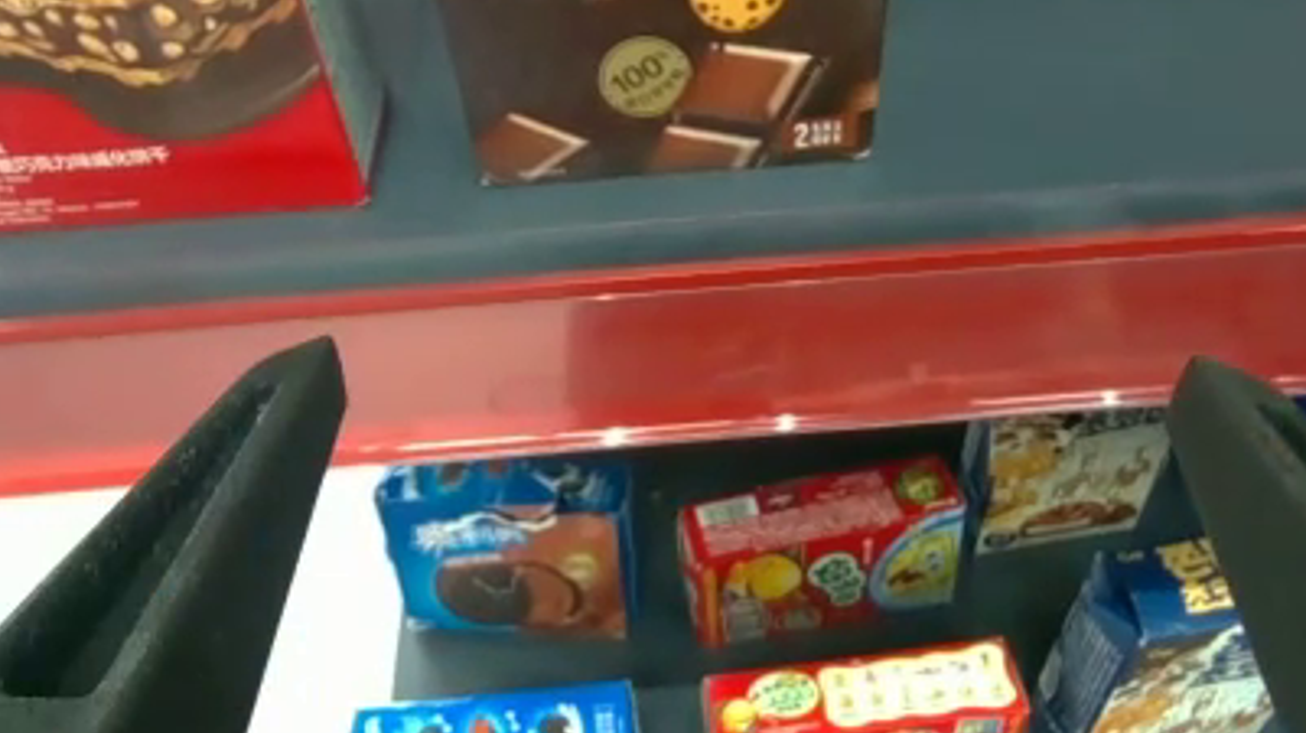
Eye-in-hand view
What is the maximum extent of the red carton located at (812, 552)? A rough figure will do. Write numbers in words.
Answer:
fourteen centimetres
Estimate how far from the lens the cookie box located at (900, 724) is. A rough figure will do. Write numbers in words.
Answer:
forty-six centimetres
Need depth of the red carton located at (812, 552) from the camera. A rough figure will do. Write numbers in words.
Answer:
fifty-two centimetres
